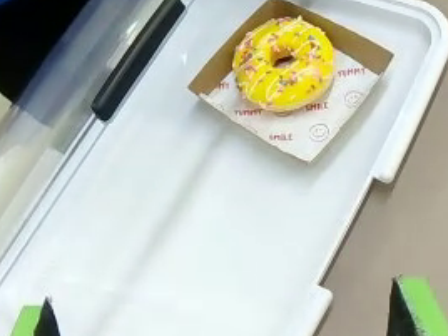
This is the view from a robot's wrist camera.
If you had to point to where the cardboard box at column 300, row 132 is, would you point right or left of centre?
right
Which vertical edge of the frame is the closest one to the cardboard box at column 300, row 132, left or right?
right
